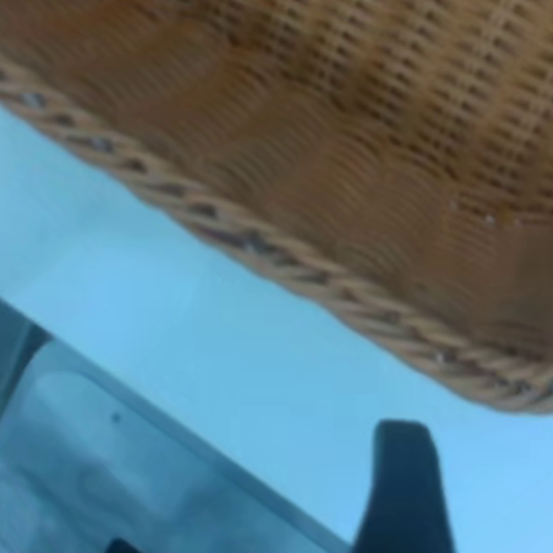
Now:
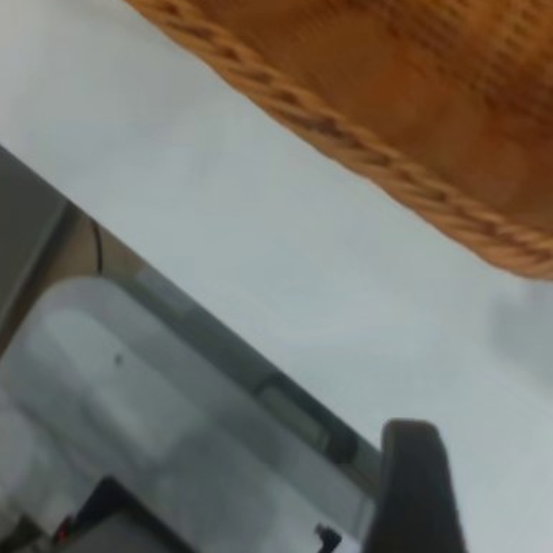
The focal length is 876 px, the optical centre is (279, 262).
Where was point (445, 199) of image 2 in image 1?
[397, 320]
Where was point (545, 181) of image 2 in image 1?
[520, 270]
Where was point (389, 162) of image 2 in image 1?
[327, 278]
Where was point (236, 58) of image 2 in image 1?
[148, 169]
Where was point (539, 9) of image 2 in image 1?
[499, 66]
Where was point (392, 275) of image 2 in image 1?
[366, 366]
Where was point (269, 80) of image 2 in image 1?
[188, 191]
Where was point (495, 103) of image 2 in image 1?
[460, 173]
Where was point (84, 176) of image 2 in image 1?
[24, 276]
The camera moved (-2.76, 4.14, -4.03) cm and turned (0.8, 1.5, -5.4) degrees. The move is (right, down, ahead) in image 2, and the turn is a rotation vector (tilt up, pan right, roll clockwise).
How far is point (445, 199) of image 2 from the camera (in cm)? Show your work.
Match in image 1: (397, 320)
Lens distortion: small
With the camera's turn undone = (397, 320) rotated by (-0.8, -1.5, 5.4) degrees = (367, 342)
Disparity in y = 342 − 199 = 143 px
Pixels from centre = 342 − 262 = 80 px
Depth = (focal length × move down − pixels from centre × move ahead) ÷ disparity = (876 × 4.14 − 80 × (-4.03)) ÷ 143 = (3626.64 − (-322.4)) ÷ 143 = 3949.04 ÷ 143 = 27.6 cm
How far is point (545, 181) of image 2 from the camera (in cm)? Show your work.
Match in image 1: (520, 270)
Lens distortion: small
With the camera's turn undone = (520, 270) rotated by (-0.8, -1.5, 5.4) degrees = (493, 304)
Disparity in y = 304 − 181 = 123 px
Pixels from centre = 304 − 262 = 42 px
Depth = (focal length × move down − pixels from centre × move ahead) ÷ disparity = (876 × 4.14 − 42 × (-4.03)) ÷ 123 = (3626.64 − (-169.26)) ÷ 123 = 3795.9 ÷ 123 = 30.9 cm
